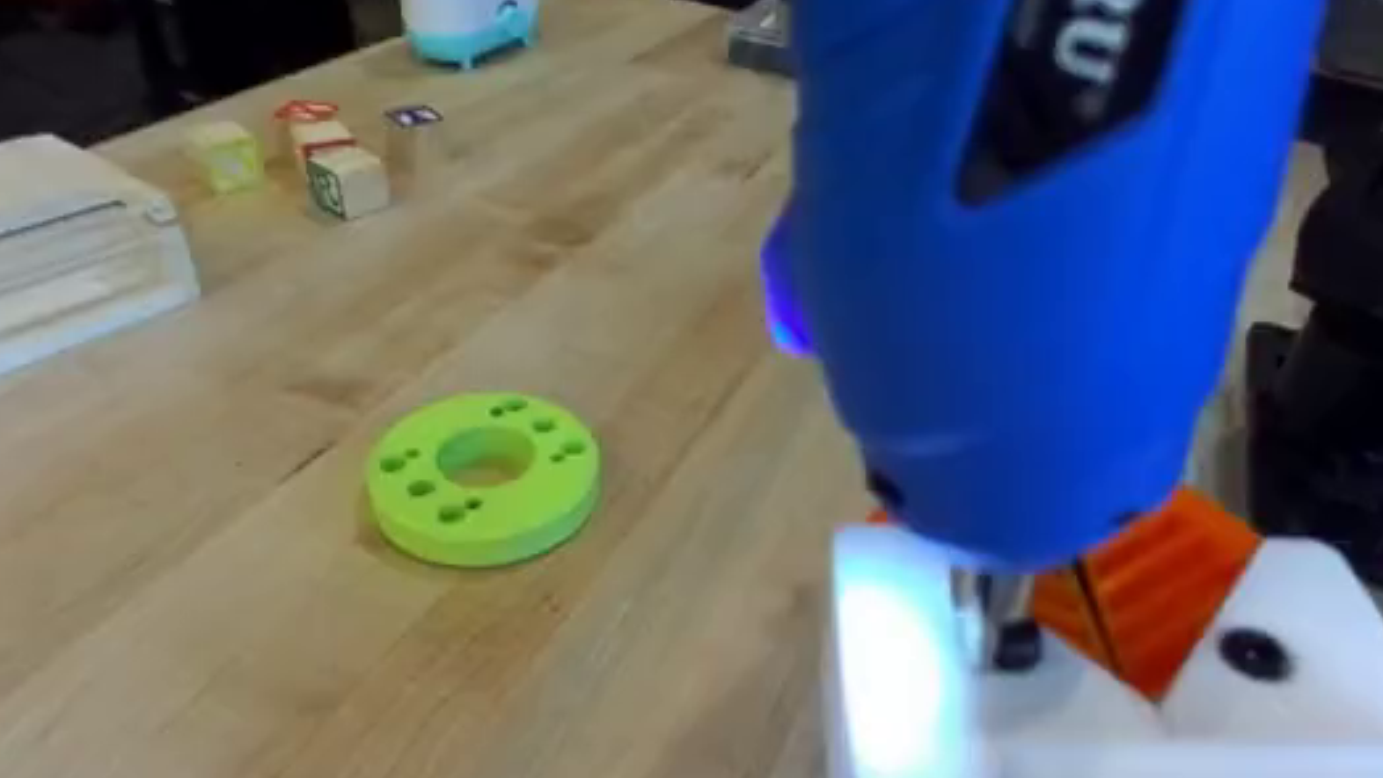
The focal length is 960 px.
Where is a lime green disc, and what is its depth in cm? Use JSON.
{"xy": [489, 460], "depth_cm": 40.1}
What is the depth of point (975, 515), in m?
0.091
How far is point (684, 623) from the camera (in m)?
0.355
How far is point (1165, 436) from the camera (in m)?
0.086
